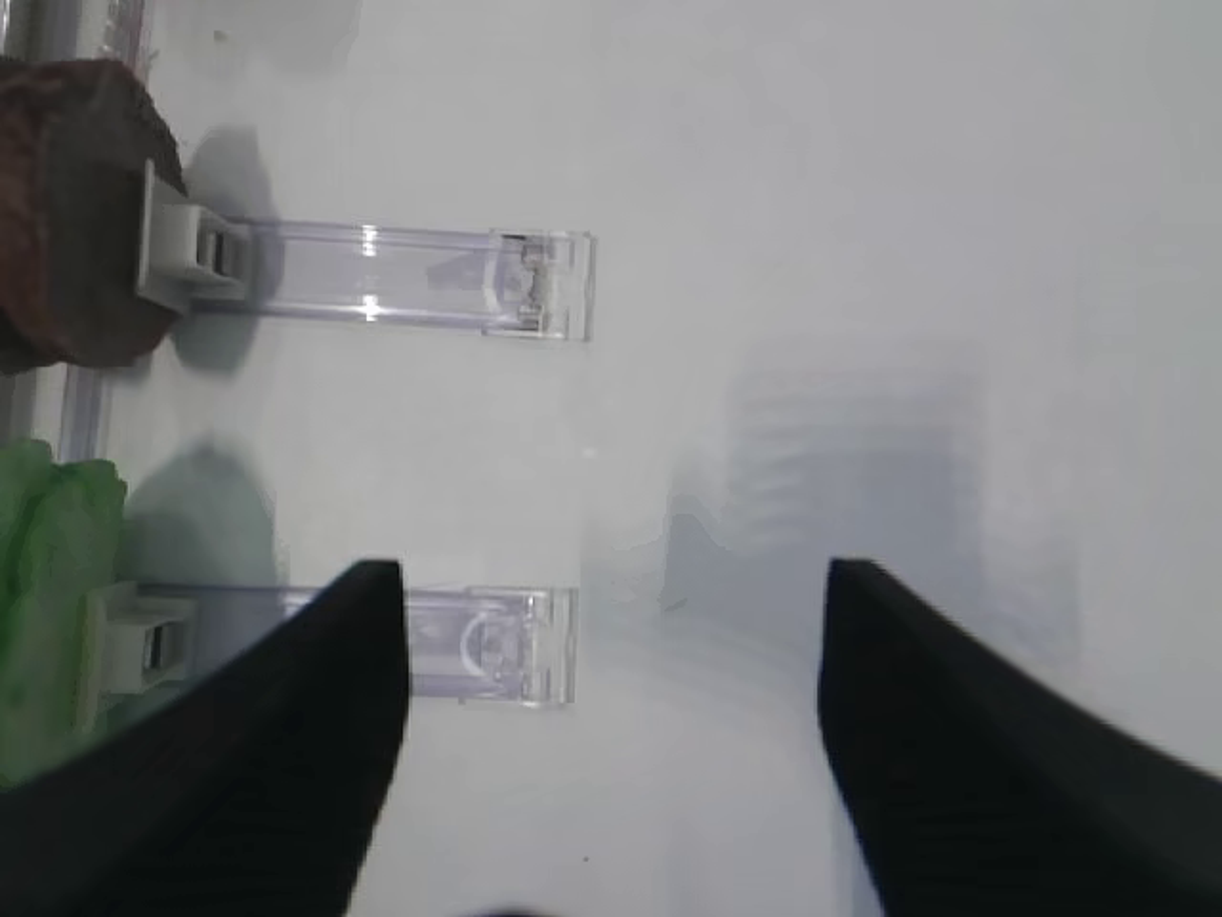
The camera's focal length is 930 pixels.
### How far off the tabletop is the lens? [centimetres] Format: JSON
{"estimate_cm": 32.7}

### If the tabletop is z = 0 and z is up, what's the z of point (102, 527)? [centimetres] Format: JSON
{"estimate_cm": 4.4}

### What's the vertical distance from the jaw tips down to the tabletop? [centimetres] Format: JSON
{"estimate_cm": 20.3}

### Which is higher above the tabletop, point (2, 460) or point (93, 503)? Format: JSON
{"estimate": "point (2, 460)"}

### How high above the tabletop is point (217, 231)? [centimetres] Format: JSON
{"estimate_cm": 2.8}

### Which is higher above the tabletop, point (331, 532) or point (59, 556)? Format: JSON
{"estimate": "point (59, 556)"}

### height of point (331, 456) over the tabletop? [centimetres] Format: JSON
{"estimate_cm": 0.0}

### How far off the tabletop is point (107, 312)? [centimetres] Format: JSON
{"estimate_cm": 5.6}

